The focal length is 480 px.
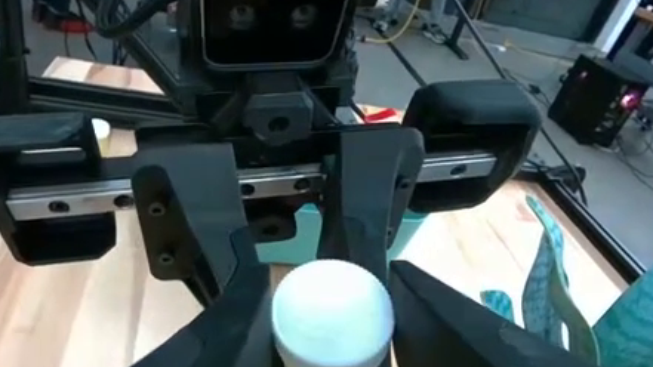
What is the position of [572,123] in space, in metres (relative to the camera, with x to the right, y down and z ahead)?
(1.647, -0.399, 3.393)

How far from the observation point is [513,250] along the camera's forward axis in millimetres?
575

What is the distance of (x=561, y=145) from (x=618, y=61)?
2.421 feet

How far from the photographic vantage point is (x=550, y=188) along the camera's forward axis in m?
0.72

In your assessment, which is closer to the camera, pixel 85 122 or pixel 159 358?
pixel 159 358

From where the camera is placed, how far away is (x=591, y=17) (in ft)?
16.58

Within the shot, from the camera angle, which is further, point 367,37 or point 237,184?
point 367,37

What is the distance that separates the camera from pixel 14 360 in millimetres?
307

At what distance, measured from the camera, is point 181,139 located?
0.502 feet

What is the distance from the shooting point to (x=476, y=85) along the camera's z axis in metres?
0.17

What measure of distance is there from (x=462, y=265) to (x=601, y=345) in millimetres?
265

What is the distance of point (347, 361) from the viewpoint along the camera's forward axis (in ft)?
0.30

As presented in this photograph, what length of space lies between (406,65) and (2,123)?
3.66 meters

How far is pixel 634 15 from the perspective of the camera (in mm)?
3671

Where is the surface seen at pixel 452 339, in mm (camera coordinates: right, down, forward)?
(19, 23, 73)

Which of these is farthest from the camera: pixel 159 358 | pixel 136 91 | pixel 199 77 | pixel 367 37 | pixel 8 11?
pixel 367 37

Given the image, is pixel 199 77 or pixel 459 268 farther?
pixel 459 268

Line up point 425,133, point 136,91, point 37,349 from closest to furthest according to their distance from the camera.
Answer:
point 425,133 → point 37,349 → point 136,91

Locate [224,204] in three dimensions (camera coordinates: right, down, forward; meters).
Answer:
(-0.029, 0.006, 0.135)

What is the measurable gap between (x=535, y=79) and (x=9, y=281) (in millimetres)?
4324

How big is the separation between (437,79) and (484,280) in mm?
3327

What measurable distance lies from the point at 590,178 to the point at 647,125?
3.527ft

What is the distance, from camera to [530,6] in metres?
4.95
